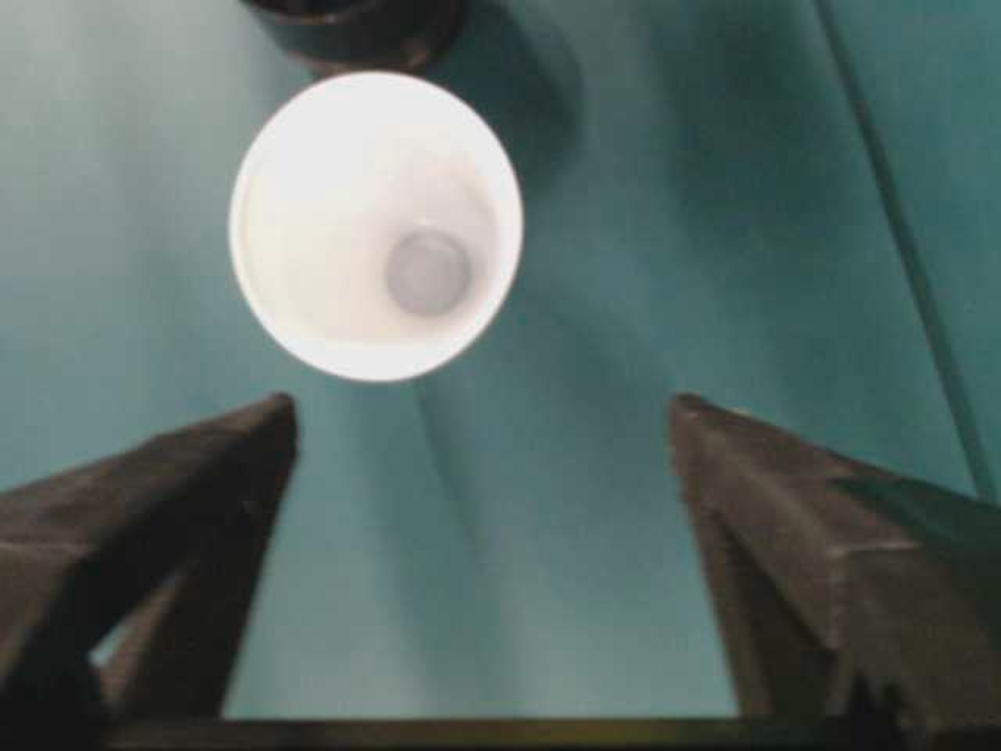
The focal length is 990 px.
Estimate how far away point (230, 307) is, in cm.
34.1
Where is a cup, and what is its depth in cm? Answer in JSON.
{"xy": [377, 227], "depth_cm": 32.1}
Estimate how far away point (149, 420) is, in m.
0.34
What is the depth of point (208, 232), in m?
0.34
